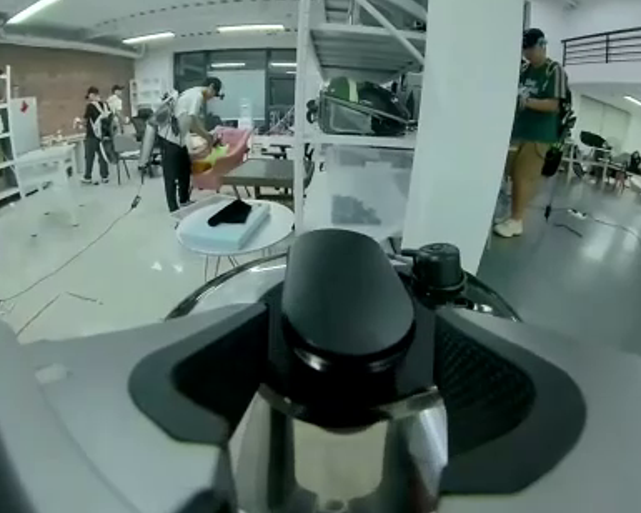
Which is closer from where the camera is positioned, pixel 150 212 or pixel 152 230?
pixel 152 230

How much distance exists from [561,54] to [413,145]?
7341 millimetres

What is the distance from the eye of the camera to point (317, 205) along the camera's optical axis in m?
1.17

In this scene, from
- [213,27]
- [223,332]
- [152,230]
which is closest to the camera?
[223,332]

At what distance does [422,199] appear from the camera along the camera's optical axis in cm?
78.7

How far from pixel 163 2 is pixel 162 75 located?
2199 millimetres

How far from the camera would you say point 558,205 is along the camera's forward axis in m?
2.33

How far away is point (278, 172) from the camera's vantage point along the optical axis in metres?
1.88

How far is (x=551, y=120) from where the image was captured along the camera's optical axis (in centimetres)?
115.1

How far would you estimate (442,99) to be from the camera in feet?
1.89

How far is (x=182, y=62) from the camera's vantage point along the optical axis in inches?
167.90

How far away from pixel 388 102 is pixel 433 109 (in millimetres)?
306

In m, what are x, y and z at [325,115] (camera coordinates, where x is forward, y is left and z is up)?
(0.922, -0.010, 0.571)

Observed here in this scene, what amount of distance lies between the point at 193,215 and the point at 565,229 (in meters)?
3.10

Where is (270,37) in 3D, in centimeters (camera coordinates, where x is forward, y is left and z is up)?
(377.5, 115.1, 422.8)

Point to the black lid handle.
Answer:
(345, 305)

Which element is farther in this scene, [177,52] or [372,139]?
[177,52]

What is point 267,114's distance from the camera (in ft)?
15.91
